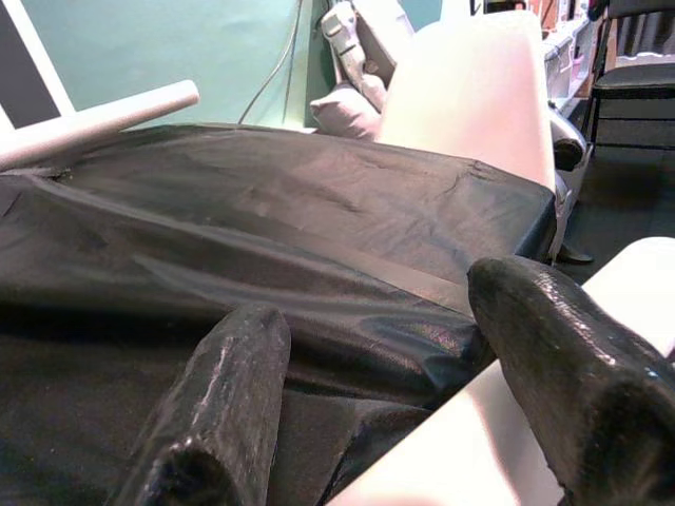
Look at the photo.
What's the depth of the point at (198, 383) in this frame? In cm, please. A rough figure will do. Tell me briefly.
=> I'd say 7 cm.
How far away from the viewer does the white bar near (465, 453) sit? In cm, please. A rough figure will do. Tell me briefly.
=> About 8 cm from the camera.
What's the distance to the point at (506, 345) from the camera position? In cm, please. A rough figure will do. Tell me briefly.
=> Somewhere near 8 cm.
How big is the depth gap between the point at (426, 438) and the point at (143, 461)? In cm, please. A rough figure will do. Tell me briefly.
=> Estimated 3 cm.
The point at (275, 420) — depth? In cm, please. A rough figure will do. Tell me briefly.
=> 8 cm from the camera.
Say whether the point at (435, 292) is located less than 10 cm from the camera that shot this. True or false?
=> false
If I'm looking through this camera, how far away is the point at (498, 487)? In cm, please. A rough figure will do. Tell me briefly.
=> It's about 8 cm away.
